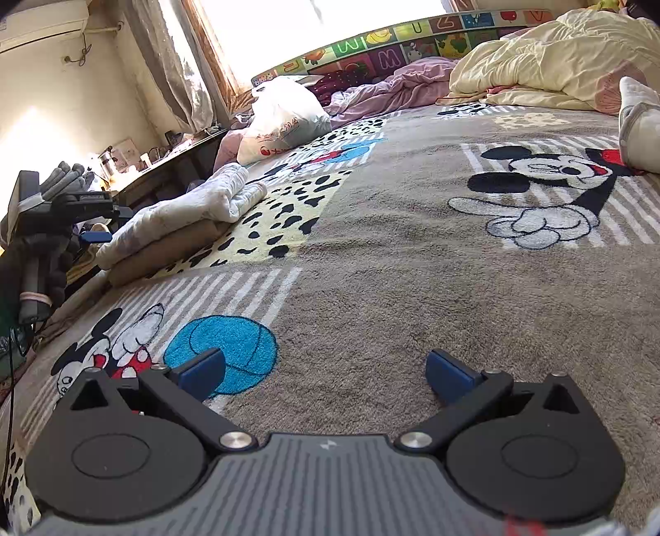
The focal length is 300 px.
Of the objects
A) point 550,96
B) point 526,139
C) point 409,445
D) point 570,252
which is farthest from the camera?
point 550,96

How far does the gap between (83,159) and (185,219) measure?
180.1 cm

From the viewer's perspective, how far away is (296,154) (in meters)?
0.84

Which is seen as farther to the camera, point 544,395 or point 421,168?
point 421,168

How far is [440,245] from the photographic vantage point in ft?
0.71

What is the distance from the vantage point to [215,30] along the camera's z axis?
4.476 ft

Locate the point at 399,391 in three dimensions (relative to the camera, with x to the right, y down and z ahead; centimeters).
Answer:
(3.4, 5.3, 13.3)

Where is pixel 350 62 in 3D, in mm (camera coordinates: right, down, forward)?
(125, -1100, 1281)

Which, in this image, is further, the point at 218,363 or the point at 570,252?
the point at 570,252

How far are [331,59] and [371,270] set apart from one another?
5.072 feet

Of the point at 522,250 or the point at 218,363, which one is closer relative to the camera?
the point at 218,363

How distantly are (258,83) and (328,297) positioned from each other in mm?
1714

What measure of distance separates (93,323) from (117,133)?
77.51 inches

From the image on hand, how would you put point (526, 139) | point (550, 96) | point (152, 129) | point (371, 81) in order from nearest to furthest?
point (526, 139) < point (550, 96) < point (371, 81) < point (152, 129)

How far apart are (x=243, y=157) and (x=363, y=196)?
2.891 ft

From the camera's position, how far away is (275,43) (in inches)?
53.95

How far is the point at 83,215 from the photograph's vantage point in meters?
0.29

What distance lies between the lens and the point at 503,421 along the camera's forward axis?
56 mm

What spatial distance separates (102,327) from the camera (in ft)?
1.08

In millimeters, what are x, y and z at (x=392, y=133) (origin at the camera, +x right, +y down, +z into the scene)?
(152, -330, 633)

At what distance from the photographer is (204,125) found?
1631 millimetres

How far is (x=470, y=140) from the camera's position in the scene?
0.40m

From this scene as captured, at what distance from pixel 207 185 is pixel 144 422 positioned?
436mm
